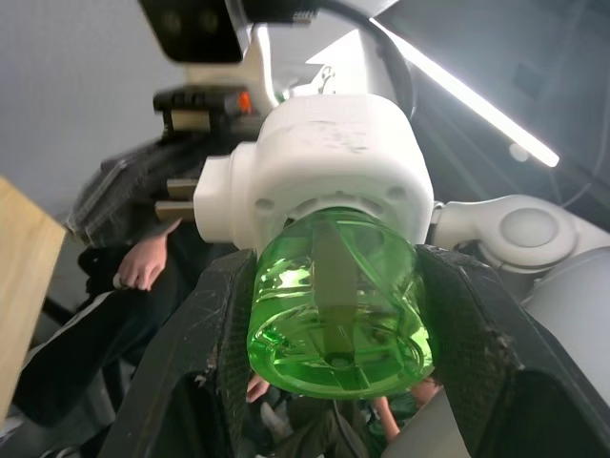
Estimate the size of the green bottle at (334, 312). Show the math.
Real size: about 4.6 cm
Endpoints: (324, 210), (344, 398)
Apparent size = sqrt((344 - 324)^2 + (398 - 210)^2) = 189 px
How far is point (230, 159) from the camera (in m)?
0.114
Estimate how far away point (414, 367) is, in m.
0.087
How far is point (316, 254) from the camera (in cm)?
8.7
